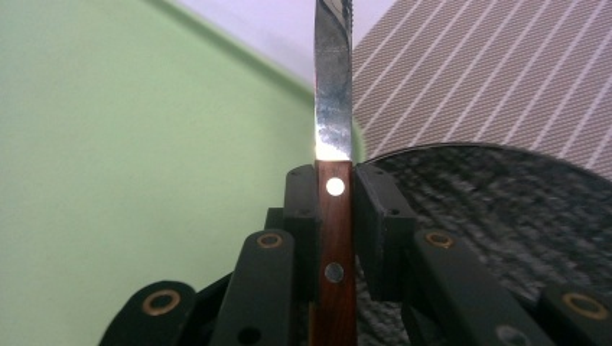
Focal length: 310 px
[request] How far away does the serrated steel blade located at <332, 80> sit from the point where this was shot, in m?
[reply] 0.106 metres
[request] The spot at pixel <94, 72> and the brown riveted wooden handle located at <332, 245>: which of them is farther from the lens?
[reply] the spot at pixel <94, 72>
[request] which is deeper the spot at pixel <81, 320> or the spot at pixel <186, 88>
[reply] the spot at pixel <186, 88>
[request] what is distance of the spot at pixel <253, 245> to the camera
Measure in m.
[reply] 0.071 metres
